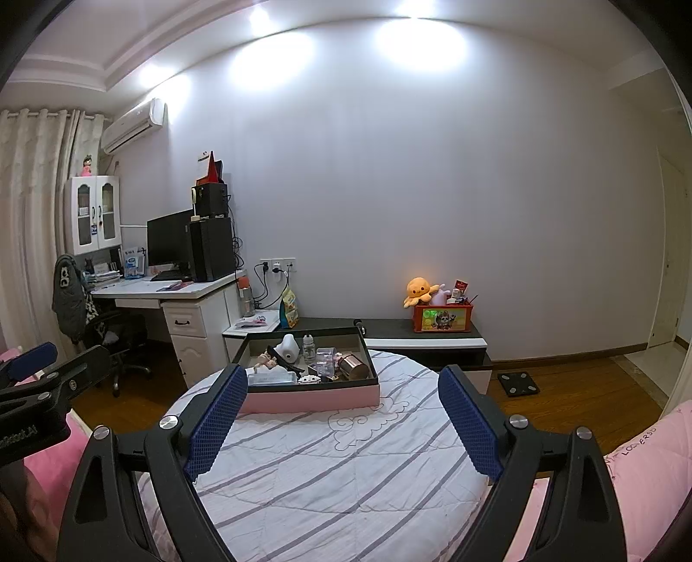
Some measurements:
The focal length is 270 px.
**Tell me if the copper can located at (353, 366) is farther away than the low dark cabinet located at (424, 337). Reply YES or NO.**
NO

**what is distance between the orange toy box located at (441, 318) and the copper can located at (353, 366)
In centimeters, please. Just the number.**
104.1

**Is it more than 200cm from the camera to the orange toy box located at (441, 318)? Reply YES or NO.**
NO

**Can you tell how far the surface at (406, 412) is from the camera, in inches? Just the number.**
16.4

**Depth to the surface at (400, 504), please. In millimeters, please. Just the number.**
242

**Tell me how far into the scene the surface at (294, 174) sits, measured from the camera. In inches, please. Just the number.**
59.4

